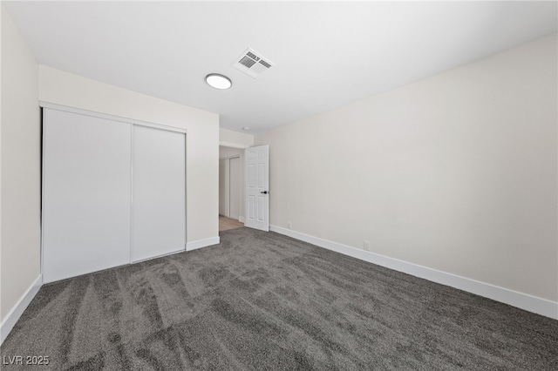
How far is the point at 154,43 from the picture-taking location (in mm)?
1705

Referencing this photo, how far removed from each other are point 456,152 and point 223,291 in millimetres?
3081

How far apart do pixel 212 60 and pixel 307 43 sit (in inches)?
40.4

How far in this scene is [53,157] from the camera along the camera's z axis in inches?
82.7

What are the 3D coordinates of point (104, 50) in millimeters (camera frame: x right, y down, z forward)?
(-1768, -1371, 1803)

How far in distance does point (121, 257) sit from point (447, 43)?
4600 millimetres

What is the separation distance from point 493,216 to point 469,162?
23.9 inches

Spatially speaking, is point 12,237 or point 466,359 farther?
point 12,237

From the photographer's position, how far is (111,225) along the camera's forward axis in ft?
8.07

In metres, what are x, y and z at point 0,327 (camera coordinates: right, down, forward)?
(-2.03, 1.03, 1.30)

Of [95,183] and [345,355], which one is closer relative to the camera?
[345,355]

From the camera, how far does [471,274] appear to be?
1.98 meters

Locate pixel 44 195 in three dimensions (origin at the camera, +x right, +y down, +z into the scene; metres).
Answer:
(-2.70, 0.12, 2.05)

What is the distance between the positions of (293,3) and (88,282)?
3.52m

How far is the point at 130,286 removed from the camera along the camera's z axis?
2049 millimetres

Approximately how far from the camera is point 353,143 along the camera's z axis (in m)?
2.98

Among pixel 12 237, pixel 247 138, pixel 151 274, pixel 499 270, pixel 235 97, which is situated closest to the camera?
pixel 12 237

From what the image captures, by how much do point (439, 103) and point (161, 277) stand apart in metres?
4.05

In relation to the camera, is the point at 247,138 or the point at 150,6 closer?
the point at 150,6

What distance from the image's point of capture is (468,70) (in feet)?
6.52

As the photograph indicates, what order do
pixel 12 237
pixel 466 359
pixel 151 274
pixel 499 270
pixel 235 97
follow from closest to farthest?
1. pixel 466 359
2. pixel 12 237
3. pixel 499 270
4. pixel 151 274
5. pixel 235 97

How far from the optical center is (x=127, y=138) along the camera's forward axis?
8.45 feet

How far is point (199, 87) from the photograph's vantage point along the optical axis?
98.1 inches
